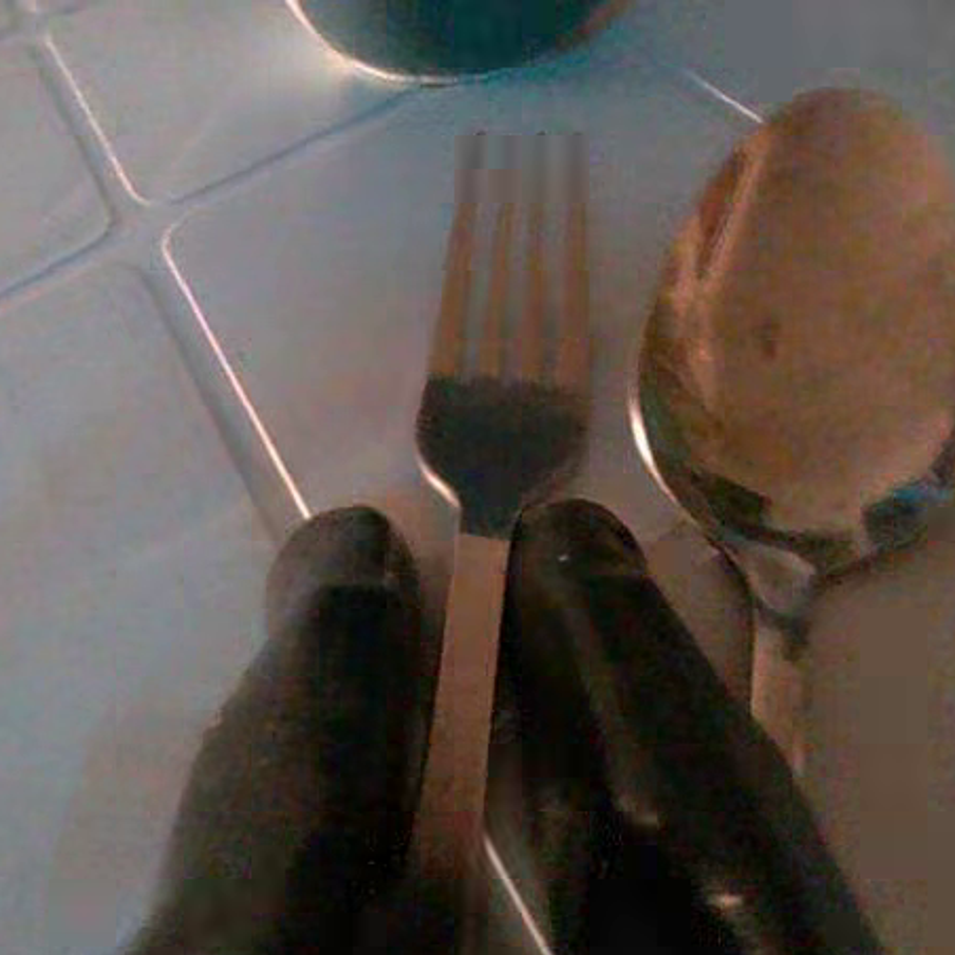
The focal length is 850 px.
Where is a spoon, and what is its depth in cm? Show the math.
Location: (822, 349)
Edges: (649, 310), (950, 491)
Span in pixels = √((950 - 649)² + (491 - 310)²) = 351 px
Actual span ≈ 3.9 cm
Depth = focal length · actual span / span in pixels = 850 · 3.9 / 351 = 9.4 cm
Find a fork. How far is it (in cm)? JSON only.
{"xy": [497, 341], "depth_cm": 12.1}
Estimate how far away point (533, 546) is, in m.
0.093
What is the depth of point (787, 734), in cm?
8.4
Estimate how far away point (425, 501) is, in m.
0.110
